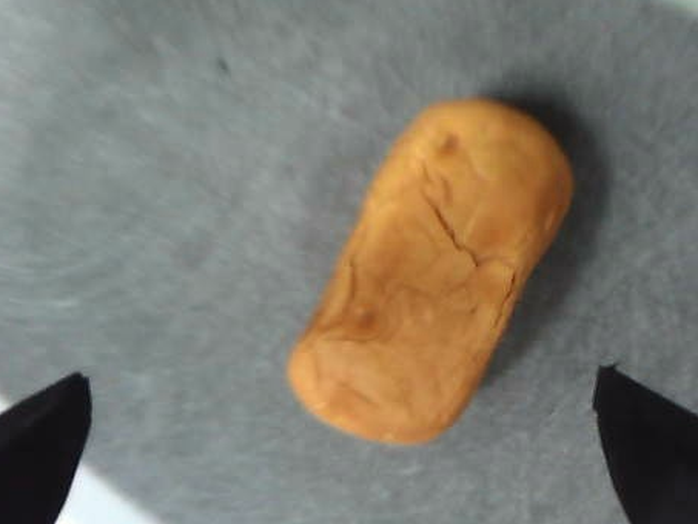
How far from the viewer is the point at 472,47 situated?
205 mm

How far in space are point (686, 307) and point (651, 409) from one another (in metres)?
0.095

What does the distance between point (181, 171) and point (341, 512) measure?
121 millimetres

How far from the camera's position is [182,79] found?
0.234 metres

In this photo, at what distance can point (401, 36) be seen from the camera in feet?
0.695

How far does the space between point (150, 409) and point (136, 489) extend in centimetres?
2.7

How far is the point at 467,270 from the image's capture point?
0.159 metres

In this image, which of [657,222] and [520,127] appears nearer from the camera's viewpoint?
[520,127]

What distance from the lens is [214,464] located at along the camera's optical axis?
0.753ft

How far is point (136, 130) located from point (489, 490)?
16.4 centimetres

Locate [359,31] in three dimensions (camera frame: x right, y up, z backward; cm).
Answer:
(0.3, 7.3, -21.6)

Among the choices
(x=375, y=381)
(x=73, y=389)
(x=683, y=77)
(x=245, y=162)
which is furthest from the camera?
(x=245, y=162)

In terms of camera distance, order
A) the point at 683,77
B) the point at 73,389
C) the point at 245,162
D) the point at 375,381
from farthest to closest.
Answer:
the point at 245,162
the point at 683,77
the point at 375,381
the point at 73,389

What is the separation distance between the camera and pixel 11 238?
255mm

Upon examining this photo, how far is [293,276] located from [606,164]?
0.099m

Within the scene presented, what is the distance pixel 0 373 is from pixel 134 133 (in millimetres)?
101

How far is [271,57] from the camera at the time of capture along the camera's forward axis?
0.225 m

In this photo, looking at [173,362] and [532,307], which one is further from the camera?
[173,362]

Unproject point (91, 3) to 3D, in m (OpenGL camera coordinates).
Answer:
(-0.093, 0.093, -0.246)

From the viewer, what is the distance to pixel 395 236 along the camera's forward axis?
0.538 feet

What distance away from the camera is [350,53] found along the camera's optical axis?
217 millimetres

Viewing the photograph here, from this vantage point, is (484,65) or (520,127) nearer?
(520,127)

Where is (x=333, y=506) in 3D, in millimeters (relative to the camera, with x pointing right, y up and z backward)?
(-5, -75, -218)
